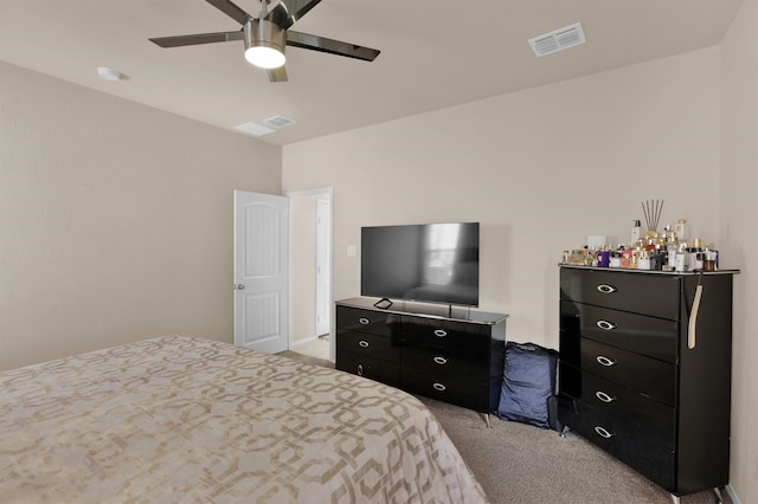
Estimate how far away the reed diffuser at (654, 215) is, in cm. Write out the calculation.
Edges: (659, 199), (651, 235)
Actual size: about 26.2 cm
Size in the image = sqrt((659 - 651)^2 + (235 - 199)^2) = 37 px
Focal length: about 360 px
Distance = focal length * actual size / size in the image = 360 * 26.2 / 37 = 254.9 cm
